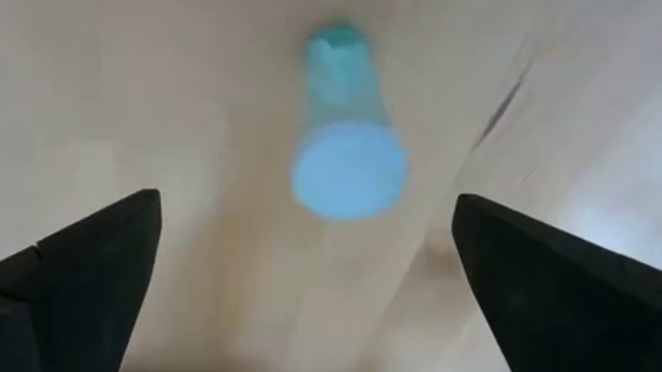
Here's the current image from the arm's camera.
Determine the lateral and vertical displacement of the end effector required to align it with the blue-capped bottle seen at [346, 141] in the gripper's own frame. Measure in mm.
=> The offset is 7 mm to the right and 20 mm up.
